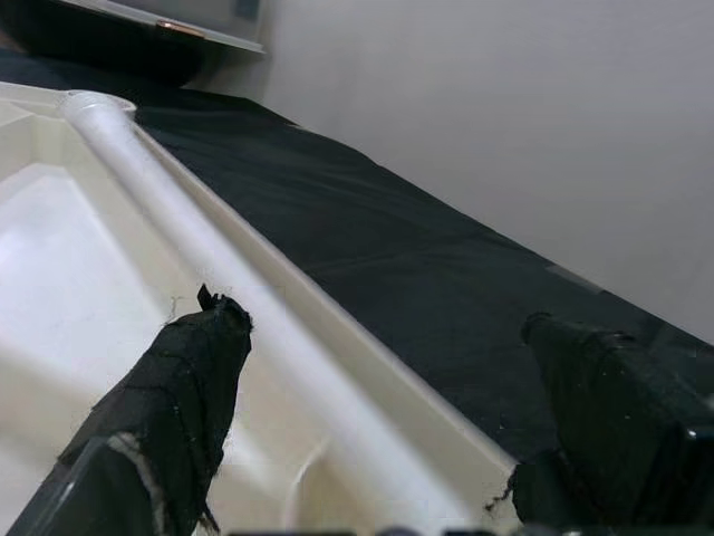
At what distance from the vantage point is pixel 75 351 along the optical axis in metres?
0.186

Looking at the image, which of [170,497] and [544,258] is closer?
[170,497]

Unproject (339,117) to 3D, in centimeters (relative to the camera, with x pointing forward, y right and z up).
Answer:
(80.4, -4.0, 26.8)

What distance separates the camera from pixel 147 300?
216mm

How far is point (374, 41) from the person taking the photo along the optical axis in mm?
762

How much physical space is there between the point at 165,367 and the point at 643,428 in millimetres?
73

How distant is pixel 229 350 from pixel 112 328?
0.436ft

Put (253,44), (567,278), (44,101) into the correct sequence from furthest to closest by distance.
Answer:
(253,44) → (567,278) → (44,101)

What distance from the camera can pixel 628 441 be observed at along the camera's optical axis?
69 mm

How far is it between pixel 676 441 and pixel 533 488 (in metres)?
0.030

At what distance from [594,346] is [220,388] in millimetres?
69

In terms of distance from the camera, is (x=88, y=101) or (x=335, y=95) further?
(x=335, y=95)

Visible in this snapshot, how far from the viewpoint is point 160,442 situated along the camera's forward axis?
0.065m

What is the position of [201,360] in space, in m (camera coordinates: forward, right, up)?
(0.078, -0.027, -0.015)

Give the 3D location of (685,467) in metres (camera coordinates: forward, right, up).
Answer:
(0.061, 0.043, -0.026)

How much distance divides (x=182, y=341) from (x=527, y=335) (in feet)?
0.252

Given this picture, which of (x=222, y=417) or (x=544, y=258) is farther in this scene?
(x=544, y=258)

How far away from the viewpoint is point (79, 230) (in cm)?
25.6

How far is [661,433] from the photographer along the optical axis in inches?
2.51

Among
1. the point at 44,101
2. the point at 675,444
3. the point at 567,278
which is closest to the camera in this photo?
the point at 675,444

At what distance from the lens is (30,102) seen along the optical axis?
0.326 meters

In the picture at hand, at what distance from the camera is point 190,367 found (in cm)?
7.3

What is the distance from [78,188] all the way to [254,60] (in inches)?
25.19
